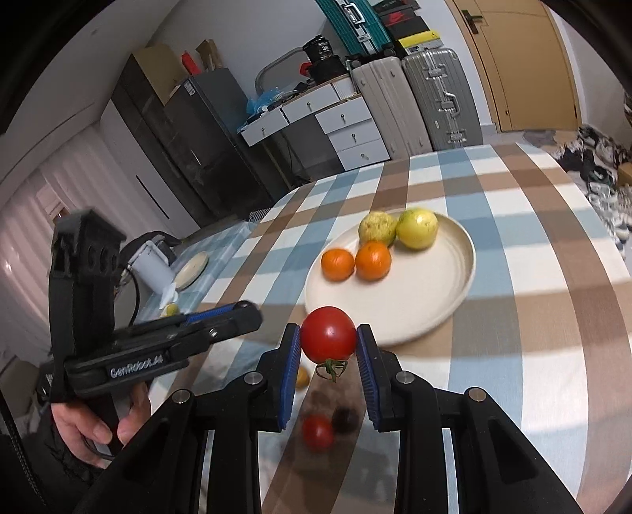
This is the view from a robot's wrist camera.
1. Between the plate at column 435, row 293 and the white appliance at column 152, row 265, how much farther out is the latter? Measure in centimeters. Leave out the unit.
69.7
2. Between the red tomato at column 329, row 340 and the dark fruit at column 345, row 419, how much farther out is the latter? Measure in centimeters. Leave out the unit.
7.1
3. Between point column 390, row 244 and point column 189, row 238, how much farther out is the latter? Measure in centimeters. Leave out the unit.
259.2
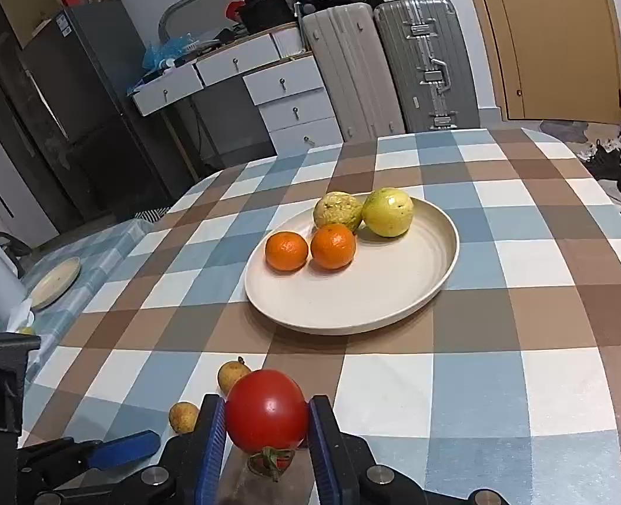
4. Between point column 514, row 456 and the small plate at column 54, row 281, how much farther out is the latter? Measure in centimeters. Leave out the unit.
64.6
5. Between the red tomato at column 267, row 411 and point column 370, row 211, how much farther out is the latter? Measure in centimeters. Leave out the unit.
23.7
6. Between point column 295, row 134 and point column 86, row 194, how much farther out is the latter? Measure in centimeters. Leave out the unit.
48.2
